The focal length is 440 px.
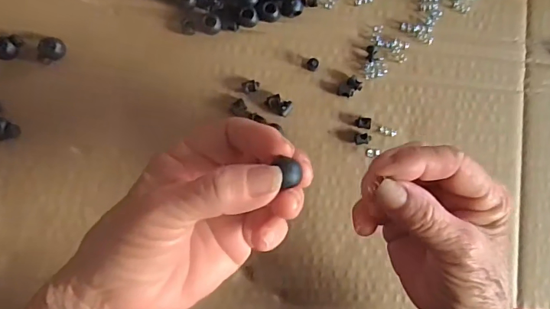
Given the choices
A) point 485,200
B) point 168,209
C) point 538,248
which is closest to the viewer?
point 168,209

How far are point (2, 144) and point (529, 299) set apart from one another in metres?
0.399

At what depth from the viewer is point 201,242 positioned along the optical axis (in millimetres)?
241

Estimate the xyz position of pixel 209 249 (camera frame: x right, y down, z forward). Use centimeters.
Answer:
(-3.2, 5.0, 24.2)

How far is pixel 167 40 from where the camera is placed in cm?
34.2

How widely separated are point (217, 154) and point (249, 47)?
12.8 cm

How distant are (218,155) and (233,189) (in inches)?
1.76

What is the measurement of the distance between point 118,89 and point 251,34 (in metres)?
0.104

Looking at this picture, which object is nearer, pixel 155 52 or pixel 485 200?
pixel 485 200

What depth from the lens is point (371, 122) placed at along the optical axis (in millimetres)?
327

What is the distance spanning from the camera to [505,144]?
0.319 m

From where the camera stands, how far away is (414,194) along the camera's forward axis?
21.0cm

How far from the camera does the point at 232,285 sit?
0.329 meters

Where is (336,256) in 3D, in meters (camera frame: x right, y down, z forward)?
(0.047, 0.076, 0.325)

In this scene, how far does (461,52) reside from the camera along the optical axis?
0.326 meters

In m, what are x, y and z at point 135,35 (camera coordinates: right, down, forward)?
(-0.099, -0.088, 0.344)

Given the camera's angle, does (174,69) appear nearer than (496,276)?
No

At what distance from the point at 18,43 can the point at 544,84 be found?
0.392m

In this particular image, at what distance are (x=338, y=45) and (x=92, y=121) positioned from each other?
186 millimetres

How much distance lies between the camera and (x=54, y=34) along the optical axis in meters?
0.348

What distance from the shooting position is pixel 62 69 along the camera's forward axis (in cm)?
34.5

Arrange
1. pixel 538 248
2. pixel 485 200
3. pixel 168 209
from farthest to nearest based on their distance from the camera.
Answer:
pixel 538 248
pixel 485 200
pixel 168 209

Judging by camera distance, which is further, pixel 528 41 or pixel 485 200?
pixel 528 41
